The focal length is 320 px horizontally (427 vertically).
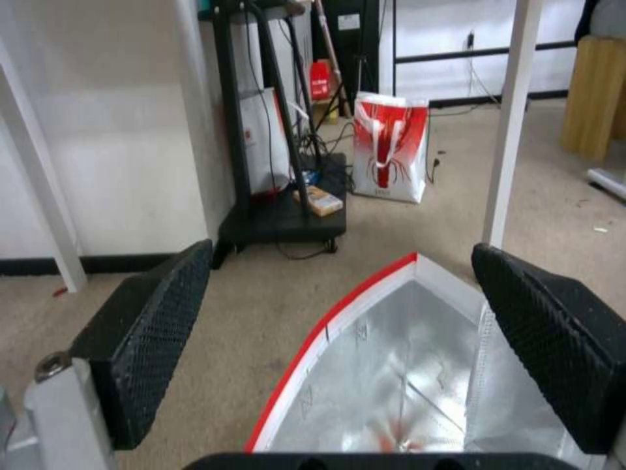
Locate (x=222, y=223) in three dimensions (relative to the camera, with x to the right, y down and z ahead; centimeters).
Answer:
(-29.8, -3.4, 103.3)

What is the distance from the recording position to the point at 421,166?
1.23m

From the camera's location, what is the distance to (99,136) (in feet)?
2.82

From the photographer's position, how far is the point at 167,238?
0.96 meters

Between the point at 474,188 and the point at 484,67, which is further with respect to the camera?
the point at 484,67

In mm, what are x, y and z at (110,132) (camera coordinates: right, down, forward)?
(-553, -216, 855)

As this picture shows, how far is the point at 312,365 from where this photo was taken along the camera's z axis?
290 millimetres

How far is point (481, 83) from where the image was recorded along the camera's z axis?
8.325 feet

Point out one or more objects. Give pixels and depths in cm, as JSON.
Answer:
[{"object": "black stand", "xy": [280, 216], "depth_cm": 104.6}, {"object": "red-white shopping bag", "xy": [388, 147], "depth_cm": 117.5}]

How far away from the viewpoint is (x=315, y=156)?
55.06 inches

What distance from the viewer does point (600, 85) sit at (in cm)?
141.0

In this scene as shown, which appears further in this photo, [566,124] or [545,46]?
[545,46]

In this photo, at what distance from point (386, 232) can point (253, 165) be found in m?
0.48

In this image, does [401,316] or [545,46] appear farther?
[545,46]

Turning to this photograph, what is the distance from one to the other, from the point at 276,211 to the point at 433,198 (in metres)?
0.63

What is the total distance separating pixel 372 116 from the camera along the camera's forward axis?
119.8 centimetres

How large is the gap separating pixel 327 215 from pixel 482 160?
99.0cm

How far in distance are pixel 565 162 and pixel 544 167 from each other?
0.14 metres
